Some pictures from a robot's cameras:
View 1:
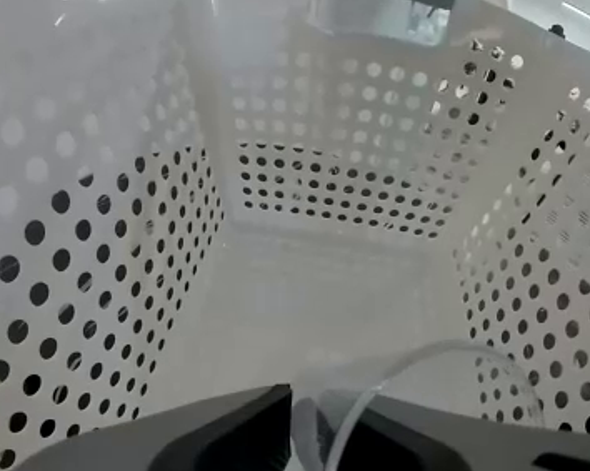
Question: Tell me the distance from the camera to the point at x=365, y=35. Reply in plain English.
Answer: The depth is 13.2cm.

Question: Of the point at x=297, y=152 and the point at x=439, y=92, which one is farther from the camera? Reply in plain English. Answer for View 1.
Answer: The point at x=297, y=152 is more distant.

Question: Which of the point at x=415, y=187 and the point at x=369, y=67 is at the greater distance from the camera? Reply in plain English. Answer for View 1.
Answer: the point at x=415, y=187

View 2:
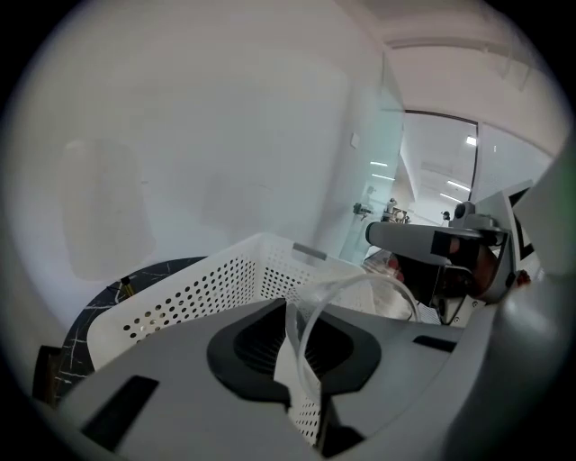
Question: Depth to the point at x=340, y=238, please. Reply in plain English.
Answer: Approximately 100.6cm.

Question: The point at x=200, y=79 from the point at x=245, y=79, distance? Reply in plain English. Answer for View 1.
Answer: I'd say 3.1cm.

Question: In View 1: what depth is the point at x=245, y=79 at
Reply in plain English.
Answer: 15.9cm, roughly.

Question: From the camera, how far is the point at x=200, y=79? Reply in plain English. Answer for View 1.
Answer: Its depth is about 15.5cm.

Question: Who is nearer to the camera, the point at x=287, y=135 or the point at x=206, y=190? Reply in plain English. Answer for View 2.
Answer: The point at x=206, y=190 is closer to the camera.

